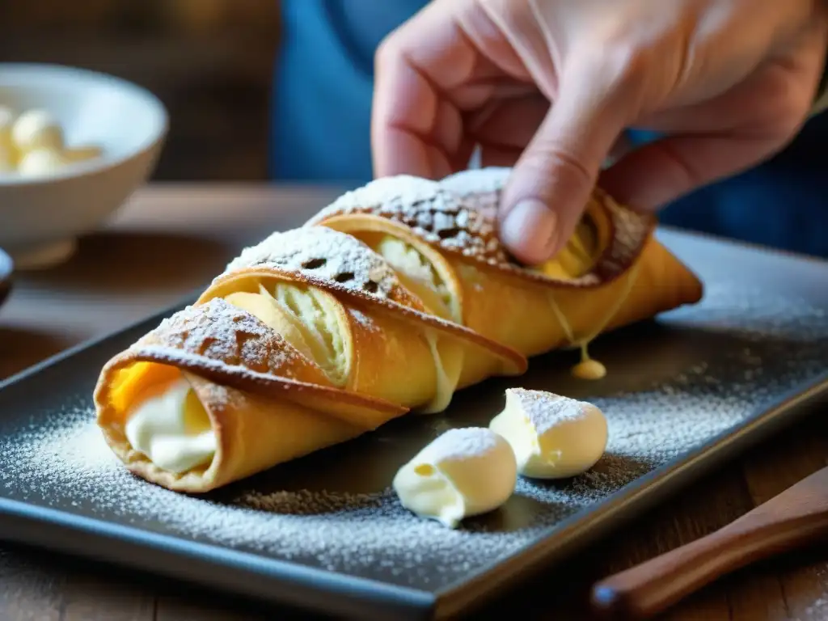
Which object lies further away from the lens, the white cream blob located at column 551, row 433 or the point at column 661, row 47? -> The point at column 661, row 47.
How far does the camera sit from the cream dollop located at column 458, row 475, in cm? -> Approximately 45.4 cm.
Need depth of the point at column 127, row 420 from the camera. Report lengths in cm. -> Approximately 48.3 cm.
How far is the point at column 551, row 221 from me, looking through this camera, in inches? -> Approximately 21.4 in.
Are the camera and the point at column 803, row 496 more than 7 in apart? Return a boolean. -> True
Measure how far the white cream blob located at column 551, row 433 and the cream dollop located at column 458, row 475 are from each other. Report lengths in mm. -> Approximately 34 mm.
